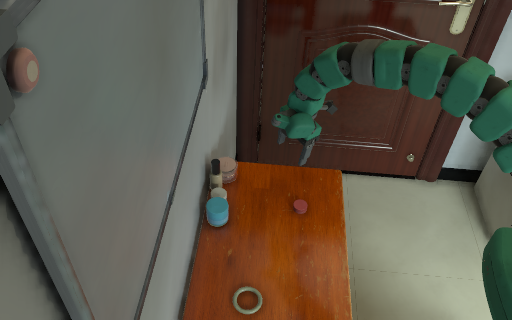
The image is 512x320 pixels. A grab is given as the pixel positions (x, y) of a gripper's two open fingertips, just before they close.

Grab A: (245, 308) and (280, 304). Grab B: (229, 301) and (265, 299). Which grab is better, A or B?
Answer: B

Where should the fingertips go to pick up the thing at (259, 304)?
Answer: [[228, 299], [265, 301]]

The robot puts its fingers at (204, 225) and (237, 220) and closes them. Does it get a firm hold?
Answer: No

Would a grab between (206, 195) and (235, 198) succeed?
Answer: No

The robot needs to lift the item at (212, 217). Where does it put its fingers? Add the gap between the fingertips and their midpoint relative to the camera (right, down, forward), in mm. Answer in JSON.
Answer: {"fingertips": [[203, 205], [234, 210]], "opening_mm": 86, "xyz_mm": [-103, 133, 1300]}

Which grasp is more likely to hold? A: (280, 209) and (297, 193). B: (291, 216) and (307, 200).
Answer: B

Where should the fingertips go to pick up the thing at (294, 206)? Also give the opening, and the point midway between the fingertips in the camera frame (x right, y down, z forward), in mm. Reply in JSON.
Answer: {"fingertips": [[288, 206], [310, 210]], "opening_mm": 62, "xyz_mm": [124, 138, 1341]}

